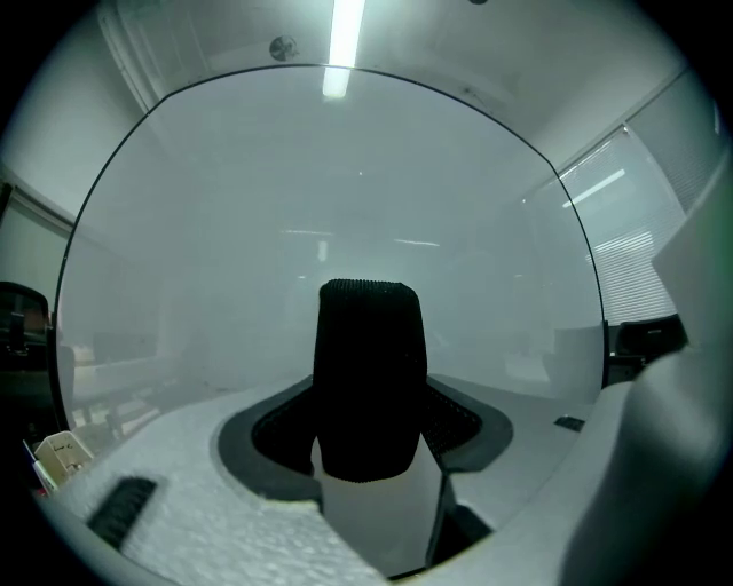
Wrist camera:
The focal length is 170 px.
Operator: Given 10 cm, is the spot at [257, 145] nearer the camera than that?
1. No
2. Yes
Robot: 1. No
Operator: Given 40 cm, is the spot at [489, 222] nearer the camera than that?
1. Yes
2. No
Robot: 1. Yes
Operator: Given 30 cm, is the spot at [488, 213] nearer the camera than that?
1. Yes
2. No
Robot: 1. Yes
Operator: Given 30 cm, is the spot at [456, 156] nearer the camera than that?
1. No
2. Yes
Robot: 2. Yes
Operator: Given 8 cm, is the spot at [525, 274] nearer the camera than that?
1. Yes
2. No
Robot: 2. No
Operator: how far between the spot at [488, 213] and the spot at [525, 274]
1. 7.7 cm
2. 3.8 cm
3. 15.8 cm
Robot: 1. 7.7 cm
